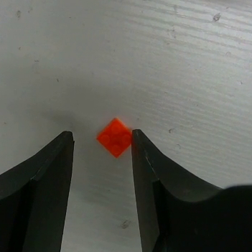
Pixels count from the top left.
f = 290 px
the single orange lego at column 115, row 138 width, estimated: 1.7 centimetres
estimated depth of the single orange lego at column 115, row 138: 15.5 centimetres
